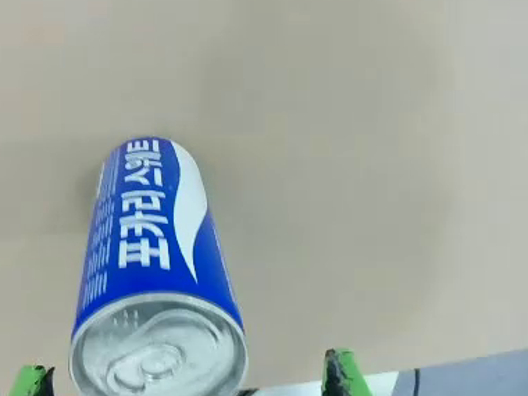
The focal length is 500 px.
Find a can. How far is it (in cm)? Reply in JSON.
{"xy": [157, 352], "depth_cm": 13.8}
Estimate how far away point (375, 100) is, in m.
0.245
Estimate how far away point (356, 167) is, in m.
0.262
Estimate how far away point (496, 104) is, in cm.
25.1
